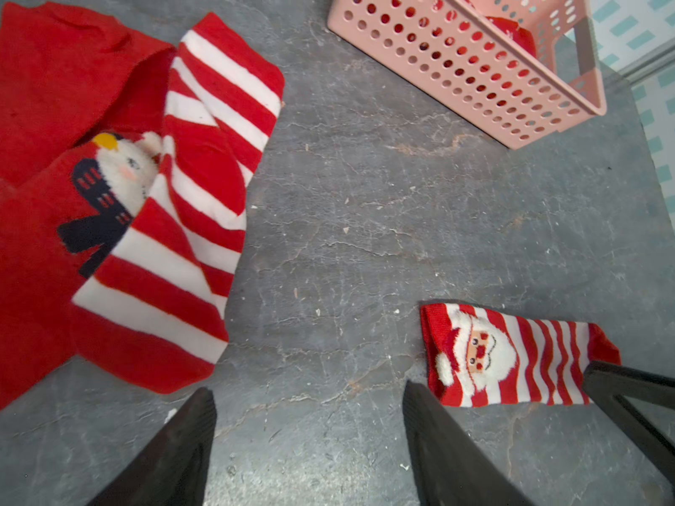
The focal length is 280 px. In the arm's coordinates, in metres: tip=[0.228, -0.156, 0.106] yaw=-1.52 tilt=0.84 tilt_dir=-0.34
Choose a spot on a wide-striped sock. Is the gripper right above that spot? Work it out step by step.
Wide-striped sock: pixel (195, 211)
Spot straight below the gripper: (248, 372)
Gap right in the image ≈ -0.042 m
Gap up in the image ≈ 0.088 m
Image right, in the arm's axes = (cos(yaw), sin(yaw)) = (cos(-1.52), sin(-1.52)) = (0.051, -0.999)
Image up, in the arm's axes = (-sin(yaw), cos(yaw)) = (0.999, 0.051)
Move = gap right × image right + gap up × image up = -0.042 × (0.051, -0.999) + 0.088 × (0.999, 0.051) = (0.086, 0.046) m
Goal = tip + move = (0.228, -0.156) + (0.086, 0.046) = (0.314, -0.110) m
Length of the move = √(0.086² + 0.046²) = 0.098 m
Lined up (within 0.02 m)? 0.098 ≥ 0.02, so no
